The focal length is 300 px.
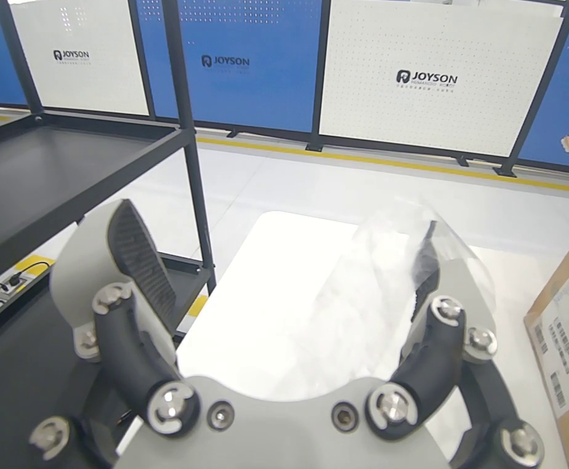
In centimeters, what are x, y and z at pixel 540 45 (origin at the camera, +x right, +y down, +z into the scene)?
(164.4, -120.6, 168.0)

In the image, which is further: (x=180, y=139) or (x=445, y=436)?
(x=180, y=139)

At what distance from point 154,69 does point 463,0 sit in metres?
2.292

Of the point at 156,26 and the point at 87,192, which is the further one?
the point at 156,26

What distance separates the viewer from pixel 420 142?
2227 mm

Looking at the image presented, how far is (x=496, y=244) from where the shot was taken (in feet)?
4.907

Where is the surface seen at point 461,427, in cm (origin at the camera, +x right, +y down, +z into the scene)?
(15.5, 17.0, 26.1)

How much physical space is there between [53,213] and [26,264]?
4.348 ft

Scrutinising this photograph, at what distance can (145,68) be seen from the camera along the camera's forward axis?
227.1 cm

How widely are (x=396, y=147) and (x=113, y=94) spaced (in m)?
2.471

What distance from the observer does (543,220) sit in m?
1.686

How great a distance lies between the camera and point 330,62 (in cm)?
201.0

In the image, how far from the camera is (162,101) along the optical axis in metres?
2.408

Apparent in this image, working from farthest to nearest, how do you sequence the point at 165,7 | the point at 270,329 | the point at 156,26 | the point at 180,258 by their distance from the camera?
1. the point at 156,26
2. the point at 180,258
3. the point at 165,7
4. the point at 270,329

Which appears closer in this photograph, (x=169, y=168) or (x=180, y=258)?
(x=180, y=258)

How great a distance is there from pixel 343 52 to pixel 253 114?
2.734 ft

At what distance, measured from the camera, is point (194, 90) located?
2.316 m

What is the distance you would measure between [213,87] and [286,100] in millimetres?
613

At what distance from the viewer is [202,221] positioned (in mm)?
636

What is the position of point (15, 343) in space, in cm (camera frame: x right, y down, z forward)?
(-53.0, 21.6, 56.3)

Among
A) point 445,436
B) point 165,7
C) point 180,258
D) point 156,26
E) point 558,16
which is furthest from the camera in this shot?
point 156,26

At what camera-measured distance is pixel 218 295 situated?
0.365 meters

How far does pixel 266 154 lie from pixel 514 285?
6.758 ft
